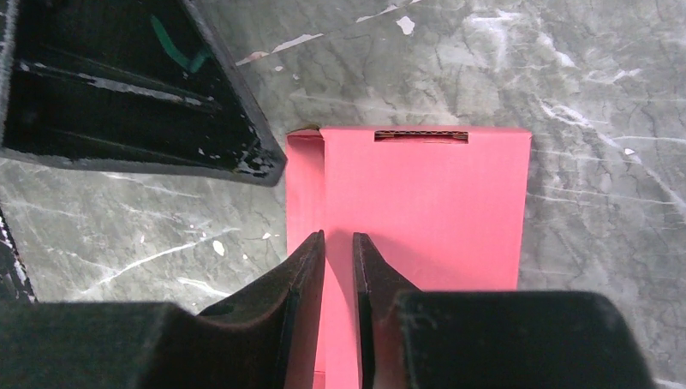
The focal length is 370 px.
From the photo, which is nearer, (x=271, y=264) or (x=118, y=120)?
(x=118, y=120)

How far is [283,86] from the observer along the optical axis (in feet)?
0.57

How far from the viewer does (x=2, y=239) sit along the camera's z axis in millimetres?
231

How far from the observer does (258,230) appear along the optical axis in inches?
7.53

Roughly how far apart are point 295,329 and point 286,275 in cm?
2.1

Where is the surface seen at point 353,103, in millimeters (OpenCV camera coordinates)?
(5, -41, 169)

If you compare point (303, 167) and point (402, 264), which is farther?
point (303, 167)

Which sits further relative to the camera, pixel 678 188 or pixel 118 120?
pixel 678 188

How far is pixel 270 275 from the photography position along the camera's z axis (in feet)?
0.32

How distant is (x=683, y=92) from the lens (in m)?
0.14

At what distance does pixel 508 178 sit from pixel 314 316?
0.282ft

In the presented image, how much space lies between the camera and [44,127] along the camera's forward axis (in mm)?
99

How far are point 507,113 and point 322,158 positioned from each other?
8.3 cm

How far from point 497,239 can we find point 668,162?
7.8 centimetres

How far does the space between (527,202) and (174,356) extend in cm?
15.8

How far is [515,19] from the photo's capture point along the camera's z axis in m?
0.15

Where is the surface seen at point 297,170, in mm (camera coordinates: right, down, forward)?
(-21, -11, 176)

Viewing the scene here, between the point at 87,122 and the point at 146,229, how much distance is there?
0.12 meters

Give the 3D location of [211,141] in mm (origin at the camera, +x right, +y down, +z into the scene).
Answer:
(-43, -17, 124)

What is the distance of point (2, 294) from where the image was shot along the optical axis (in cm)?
23.9

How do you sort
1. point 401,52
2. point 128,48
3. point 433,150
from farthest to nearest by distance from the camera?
point 401,52 > point 433,150 > point 128,48

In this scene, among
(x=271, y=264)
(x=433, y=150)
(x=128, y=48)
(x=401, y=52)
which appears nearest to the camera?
(x=128, y=48)

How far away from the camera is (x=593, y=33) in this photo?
0.14 metres
